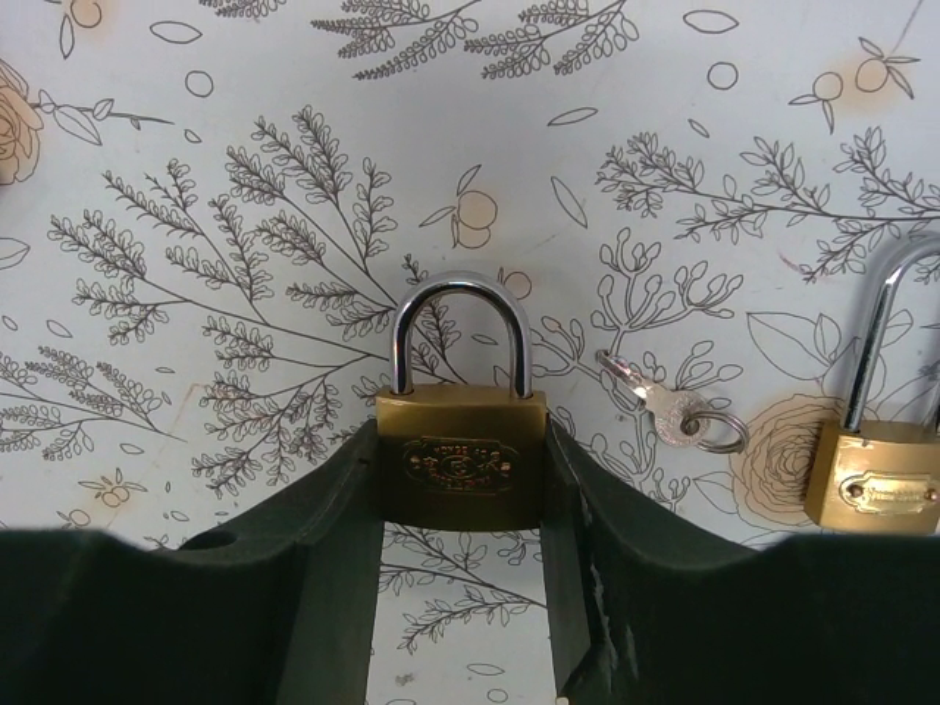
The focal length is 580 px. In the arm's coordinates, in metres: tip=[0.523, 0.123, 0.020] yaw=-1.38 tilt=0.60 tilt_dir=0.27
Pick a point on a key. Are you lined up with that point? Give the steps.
Key: pixel (669, 411)
Spot straight below the gripper: (465, 433)
Error right in the picture ≈ 0.052 m
Error up in the picture ≈ 0.006 m
Picture right, in the arm's axes = (cos(yaw), sin(yaw)) = (cos(-1.38), sin(-1.38)) = (0.190, -0.982)
Picture up, in the arm's axes = (-sin(yaw), cos(yaw)) = (0.982, 0.190)
Move = error right × picture right + error up × picture up = 0.052 × (0.190, -0.982) + 0.006 × (0.982, 0.190) = (0.016, -0.050) m
Goal = tip + move = (0.523, 0.123) + (0.016, -0.050) = (0.539, 0.073) m
Length of the move = √(0.016² + (-0.050)²) = 0.052 m
Lined up (within 0.02 m)? 0.052 ≥ 0.02, so no
